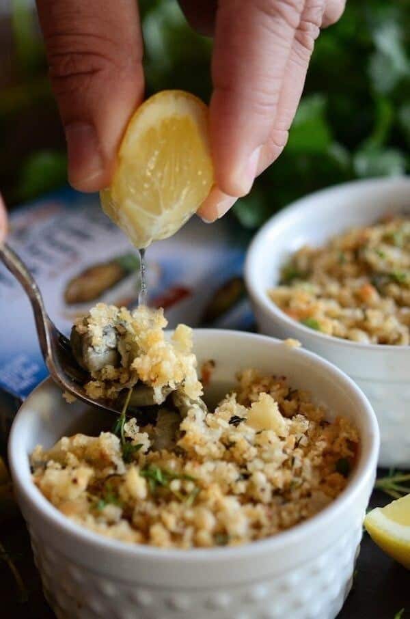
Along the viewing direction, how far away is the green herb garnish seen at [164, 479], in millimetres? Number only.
337
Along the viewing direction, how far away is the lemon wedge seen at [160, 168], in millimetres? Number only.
355
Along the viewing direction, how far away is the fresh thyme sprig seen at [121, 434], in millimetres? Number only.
357
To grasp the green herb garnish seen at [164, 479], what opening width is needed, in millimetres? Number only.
7
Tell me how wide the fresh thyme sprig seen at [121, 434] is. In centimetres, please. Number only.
0.9
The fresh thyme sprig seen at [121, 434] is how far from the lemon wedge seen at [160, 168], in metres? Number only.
0.076
